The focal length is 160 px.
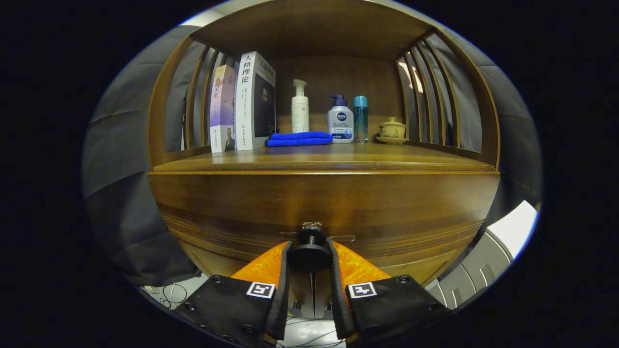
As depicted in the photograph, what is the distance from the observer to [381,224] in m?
0.143

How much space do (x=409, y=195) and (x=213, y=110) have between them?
14.68 inches

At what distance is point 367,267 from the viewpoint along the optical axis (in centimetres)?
8.5

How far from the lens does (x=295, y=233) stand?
5.95 inches

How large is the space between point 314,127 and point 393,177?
386 millimetres

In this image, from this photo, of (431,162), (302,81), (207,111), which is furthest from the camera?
(302,81)

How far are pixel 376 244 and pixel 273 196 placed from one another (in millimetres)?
123

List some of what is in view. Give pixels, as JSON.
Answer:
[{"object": "countertop", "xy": [367, 155]}]

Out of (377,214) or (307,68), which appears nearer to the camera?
(377,214)

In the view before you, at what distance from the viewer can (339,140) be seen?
35.6cm

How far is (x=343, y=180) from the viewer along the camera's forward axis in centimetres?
13.2

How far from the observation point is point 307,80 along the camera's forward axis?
40.8 cm

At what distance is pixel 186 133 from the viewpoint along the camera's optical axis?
0.240 metres

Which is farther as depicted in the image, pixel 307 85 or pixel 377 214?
pixel 307 85

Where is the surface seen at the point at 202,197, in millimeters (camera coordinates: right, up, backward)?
(-132, -24, -154)

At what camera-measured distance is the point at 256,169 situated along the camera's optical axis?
0.144 metres

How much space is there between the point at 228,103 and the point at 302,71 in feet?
0.943

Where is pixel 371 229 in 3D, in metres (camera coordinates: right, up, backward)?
(0.057, -0.057, -0.145)
